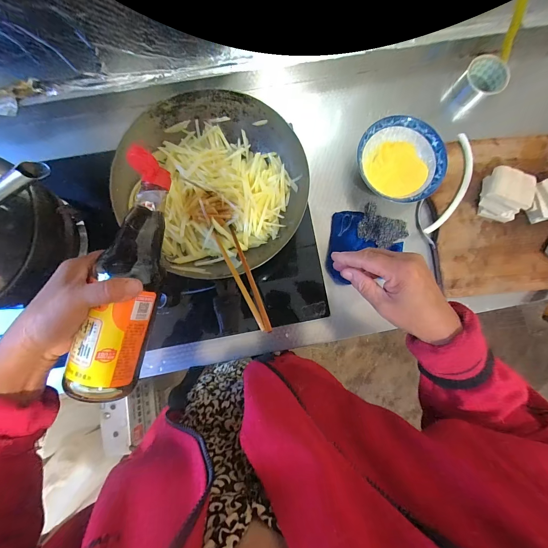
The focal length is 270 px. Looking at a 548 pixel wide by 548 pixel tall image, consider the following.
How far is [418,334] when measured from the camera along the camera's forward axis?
0.932ft

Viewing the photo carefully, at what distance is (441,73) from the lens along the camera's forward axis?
616 millimetres

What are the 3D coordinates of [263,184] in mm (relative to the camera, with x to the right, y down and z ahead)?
(-17, -153, 462)

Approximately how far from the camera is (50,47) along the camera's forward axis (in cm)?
47.1

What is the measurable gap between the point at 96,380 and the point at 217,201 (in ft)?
1.03

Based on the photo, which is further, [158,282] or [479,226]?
[479,226]

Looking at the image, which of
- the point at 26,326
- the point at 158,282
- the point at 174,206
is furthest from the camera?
the point at 174,206

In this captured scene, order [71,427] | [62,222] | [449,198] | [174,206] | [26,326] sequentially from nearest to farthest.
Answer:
[26,326] → [174,206] → [62,222] → [449,198] → [71,427]

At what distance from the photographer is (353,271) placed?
0.30 m

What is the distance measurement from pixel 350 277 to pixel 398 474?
7.04 inches

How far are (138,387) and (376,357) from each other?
39.28 inches

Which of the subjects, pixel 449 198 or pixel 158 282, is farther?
pixel 449 198

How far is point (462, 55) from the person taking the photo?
22.77 inches

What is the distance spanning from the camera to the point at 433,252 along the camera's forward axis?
57.1cm

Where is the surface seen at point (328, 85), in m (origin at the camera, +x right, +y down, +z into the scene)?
(0.126, -0.438, 0.627)

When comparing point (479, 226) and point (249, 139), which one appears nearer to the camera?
point (249, 139)

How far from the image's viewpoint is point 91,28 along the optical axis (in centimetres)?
46.0

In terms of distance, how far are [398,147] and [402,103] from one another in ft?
0.64

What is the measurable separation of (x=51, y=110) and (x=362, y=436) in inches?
32.65

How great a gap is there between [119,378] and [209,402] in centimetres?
12.4

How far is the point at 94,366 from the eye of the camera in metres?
0.26

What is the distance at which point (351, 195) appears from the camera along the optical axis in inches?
23.23

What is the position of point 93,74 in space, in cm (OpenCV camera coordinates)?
(-35.4, -39.3, 53.2)
